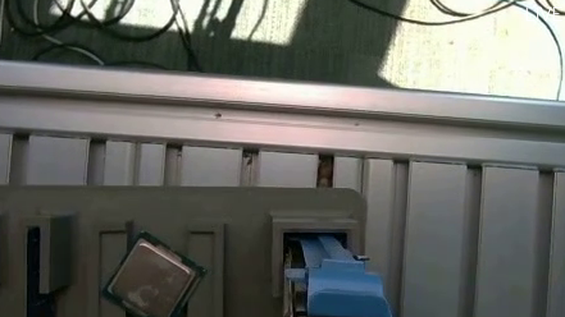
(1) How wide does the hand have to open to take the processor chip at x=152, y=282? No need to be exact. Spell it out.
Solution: Four centimetres
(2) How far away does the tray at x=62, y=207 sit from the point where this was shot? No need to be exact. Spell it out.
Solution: Twenty-five centimetres
